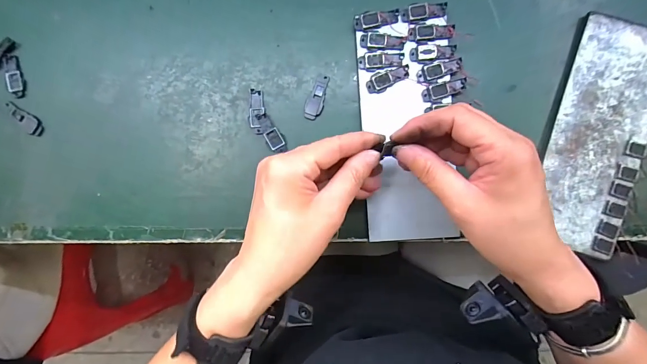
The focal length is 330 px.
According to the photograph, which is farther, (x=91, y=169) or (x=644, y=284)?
(x=644, y=284)

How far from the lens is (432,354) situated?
0.247m

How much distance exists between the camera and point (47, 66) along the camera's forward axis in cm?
30.7

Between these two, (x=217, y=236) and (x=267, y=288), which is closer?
(x=267, y=288)

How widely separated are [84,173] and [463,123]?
329mm

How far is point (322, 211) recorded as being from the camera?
22.0 cm

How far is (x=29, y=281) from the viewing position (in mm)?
526

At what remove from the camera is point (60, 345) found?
628 mm

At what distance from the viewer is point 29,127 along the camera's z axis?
0.304 meters

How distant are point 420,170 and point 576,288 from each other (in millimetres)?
124

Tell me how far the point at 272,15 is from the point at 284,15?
0.43 inches

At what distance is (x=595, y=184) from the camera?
0.941 feet

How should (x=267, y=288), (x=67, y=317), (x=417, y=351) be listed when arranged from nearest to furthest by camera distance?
(x=267, y=288)
(x=417, y=351)
(x=67, y=317)

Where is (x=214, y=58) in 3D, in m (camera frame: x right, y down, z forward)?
(-0.101, -0.115, 0.304)

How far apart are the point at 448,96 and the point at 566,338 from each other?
204mm

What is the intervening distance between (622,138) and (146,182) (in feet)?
1.400

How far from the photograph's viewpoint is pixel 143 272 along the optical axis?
1.037 metres

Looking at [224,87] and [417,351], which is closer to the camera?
[417,351]

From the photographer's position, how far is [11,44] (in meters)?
0.305

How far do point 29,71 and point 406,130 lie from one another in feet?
1.145

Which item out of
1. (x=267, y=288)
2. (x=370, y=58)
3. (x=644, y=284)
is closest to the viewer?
(x=267, y=288)

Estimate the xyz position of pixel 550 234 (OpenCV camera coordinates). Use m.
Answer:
(0.139, 0.032, 0.201)

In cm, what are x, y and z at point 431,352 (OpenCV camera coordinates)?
(8.2, 13.0, 25.0)
